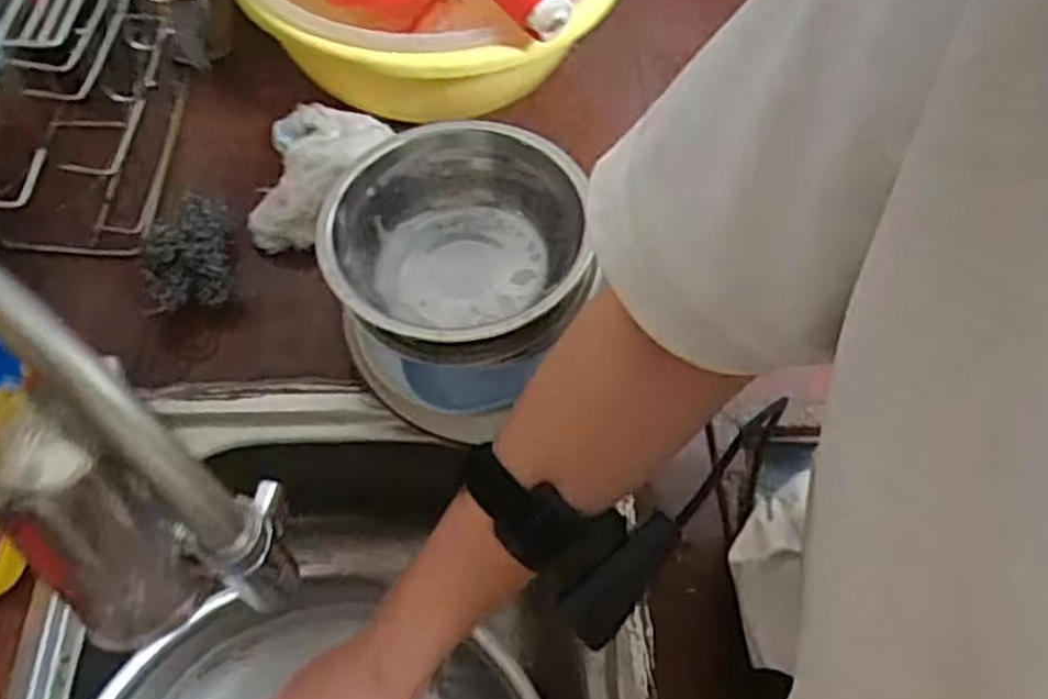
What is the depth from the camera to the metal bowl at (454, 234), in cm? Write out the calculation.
Edge pixels: (313, 245), (589, 243)
Actual size across the view ≈ 16.7 cm
Apparent size = sqrt((589 - 313)^2 + (245 - 243)^2) = 276 px
Focal length ≈ 820 px
Depth = focal length * actual size / apparent size = 820 * 16.7 / 276 = 49.6 cm
